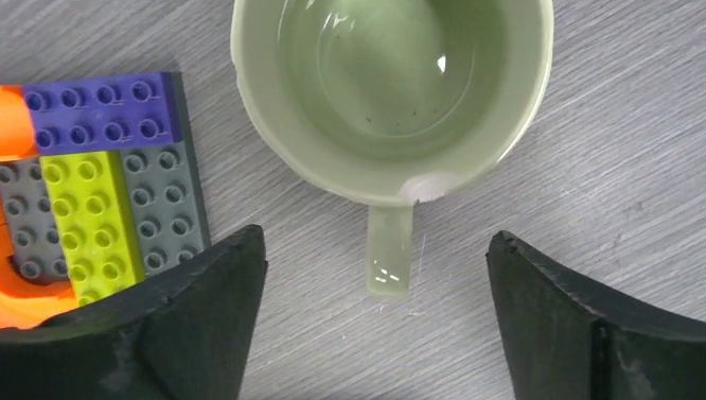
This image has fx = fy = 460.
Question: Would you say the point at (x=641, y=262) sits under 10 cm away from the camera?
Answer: no

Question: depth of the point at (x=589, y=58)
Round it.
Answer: 20 cm

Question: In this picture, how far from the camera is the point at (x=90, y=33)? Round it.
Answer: 22 cm

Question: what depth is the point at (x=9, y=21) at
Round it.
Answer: 22 cm

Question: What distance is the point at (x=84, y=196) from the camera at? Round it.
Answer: 22 cm

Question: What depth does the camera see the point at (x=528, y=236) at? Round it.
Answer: 22 cm

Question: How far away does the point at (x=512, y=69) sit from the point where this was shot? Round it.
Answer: 13 cm

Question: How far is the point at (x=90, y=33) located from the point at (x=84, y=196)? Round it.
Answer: 8 cm

